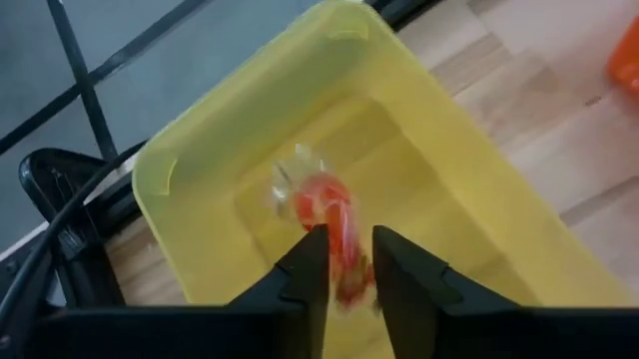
Of pixel (583, 74) and pixel (125, 72), the one in front from the camera's view is pixel (583, 74).
Of pixel (21, 21) and pixel (423, 38), the more distant from the viewpoint is pixel (21, 21).
From the viewpoint of this photo, pixel (170, 60) is 127.1 centimetres away.
Pixel (476, 97) has a depth from the camera of 17.7 centimetres.
Pixel (391, 91) is at a depth of 18.9 centimetres.
A straight line from pixel (21, 21) to pixel (583, 74) would be 219.6 centimetres long.
A straight line from pixel (476, 97) to pixel (125, 72) would be 150.9 centimetres long.
